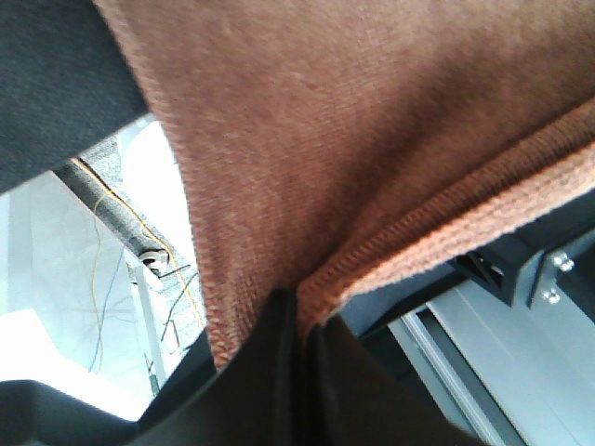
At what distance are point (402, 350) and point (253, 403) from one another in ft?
0.953

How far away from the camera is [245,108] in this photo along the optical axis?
5.06 inches

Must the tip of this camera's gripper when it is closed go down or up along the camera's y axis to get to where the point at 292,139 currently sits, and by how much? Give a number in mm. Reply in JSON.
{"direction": "up", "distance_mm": 50}

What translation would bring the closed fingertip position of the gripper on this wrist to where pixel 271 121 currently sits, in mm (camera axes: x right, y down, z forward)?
(-7, -55, 9)

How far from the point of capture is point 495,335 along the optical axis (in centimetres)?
32.4

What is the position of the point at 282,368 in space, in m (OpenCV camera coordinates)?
(-0.002, 0.029, 0.080)

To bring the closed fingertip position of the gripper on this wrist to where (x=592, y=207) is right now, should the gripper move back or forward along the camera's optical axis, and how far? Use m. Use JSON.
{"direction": "forward", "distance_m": 0.109}

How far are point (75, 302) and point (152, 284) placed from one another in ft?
1.301

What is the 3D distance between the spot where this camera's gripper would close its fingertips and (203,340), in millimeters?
164

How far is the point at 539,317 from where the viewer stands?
0.310 m

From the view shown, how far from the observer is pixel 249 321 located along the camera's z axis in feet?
0.390

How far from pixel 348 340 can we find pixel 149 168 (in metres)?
0.329

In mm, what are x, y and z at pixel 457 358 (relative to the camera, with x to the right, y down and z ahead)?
(122, 118, 349)

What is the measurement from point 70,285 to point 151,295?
0.357 m

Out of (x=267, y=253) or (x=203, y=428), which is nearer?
(x=203, y=428)

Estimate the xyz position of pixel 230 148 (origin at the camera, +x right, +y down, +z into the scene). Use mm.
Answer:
(-19, -15, 129)

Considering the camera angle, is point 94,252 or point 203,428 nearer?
point 203,428

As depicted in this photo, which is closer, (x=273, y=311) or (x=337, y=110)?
(x=273, y=311)

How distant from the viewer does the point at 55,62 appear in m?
0.114

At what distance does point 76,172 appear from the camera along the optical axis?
1.062 metres

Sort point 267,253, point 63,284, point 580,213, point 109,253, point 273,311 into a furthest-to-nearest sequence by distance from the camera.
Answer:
1. point 109,253
2. point 63,284
3. point 580,213
4. point 267,253
5. point 273,311

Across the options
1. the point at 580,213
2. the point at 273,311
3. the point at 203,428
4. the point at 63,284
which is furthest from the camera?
the point at 63,284

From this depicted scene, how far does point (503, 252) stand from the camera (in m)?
0.240

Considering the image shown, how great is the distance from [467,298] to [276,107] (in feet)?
0.892

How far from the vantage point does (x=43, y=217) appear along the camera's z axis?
917mm

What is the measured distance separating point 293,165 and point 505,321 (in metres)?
0.260

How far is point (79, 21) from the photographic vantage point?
11.0 centimetres
